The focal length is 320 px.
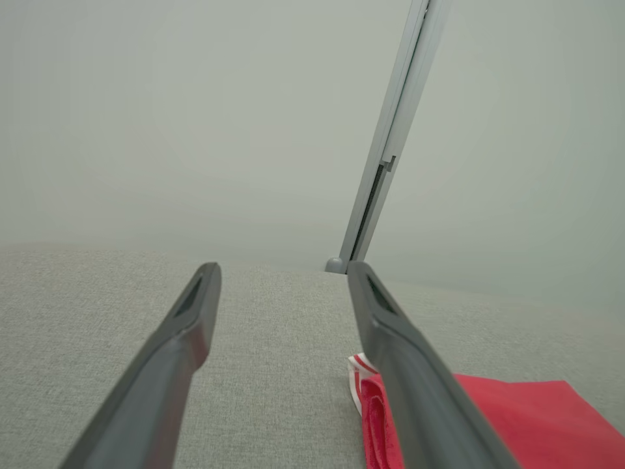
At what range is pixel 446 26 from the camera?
2.007 feet

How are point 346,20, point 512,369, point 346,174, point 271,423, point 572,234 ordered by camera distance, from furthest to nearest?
point 572,234 > point 346,174 > point 346,20 > point 512,369 > point 271,423

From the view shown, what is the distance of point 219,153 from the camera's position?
26.01 inches

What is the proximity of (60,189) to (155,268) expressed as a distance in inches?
18.70

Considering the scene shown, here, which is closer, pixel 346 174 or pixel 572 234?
pixel 346 174

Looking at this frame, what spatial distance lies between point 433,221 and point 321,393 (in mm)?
621

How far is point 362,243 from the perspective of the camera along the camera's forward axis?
0.79 m

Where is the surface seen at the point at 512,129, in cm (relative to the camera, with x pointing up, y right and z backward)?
(22.4, 42.4, -70.3)

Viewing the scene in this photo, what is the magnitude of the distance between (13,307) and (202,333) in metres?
0.31

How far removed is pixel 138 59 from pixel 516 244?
93.9 centimetres

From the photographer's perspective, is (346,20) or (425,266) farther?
(425,266)

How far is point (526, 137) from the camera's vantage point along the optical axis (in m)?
0.71

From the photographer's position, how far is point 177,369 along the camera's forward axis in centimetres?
6.5

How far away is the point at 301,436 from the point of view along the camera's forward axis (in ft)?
0.69

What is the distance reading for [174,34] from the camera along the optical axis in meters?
0.57

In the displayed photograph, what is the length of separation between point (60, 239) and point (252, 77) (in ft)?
1.87

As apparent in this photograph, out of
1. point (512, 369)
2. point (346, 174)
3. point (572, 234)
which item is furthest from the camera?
point (572, 234)

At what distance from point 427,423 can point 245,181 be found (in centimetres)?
67.0

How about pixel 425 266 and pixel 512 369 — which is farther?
pixel 425 266

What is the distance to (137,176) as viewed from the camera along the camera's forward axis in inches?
25.99

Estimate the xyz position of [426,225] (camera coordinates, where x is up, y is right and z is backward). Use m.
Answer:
(0.022, 0.272, -0.779)

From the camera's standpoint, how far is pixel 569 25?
629 millimetres

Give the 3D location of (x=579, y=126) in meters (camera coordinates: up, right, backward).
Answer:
(0.235, 0.579, -0.714)
